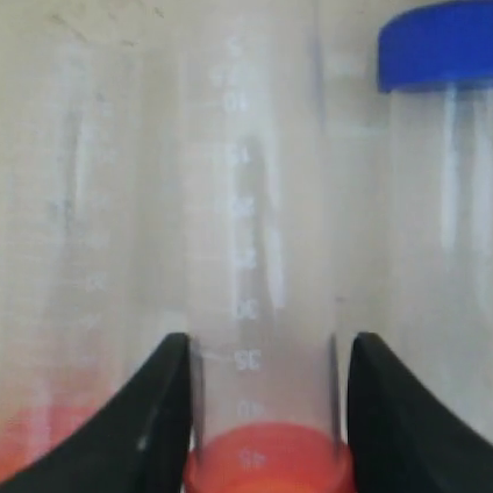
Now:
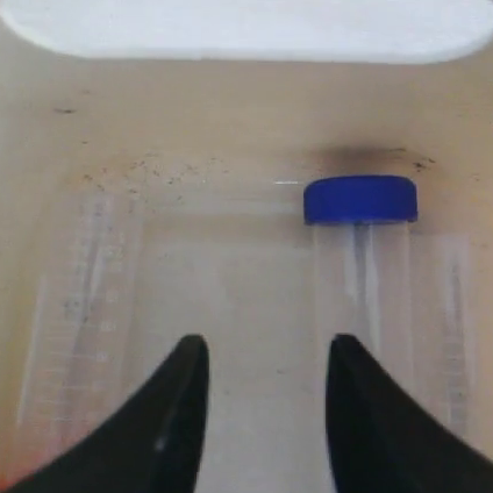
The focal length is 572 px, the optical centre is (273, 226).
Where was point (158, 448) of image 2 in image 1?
on the gripper
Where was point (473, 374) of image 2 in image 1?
out of view
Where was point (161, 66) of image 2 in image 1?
out of view
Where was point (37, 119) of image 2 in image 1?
out of view
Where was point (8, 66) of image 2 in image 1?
out of view
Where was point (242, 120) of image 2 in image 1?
out of view
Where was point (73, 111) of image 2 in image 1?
out of view
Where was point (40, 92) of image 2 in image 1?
out of view
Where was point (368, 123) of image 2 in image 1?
out of view
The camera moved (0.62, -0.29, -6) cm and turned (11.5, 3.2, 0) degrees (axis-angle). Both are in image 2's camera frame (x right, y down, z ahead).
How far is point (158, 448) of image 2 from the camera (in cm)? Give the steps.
Same point in image 1: it moves with the camera, so can't triangulate
Depth ≈ 7.6 cm
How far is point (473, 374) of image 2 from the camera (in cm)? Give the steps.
Same point in image 1: out of view, so can't triangulate
Depth ≈ 18.7 cm
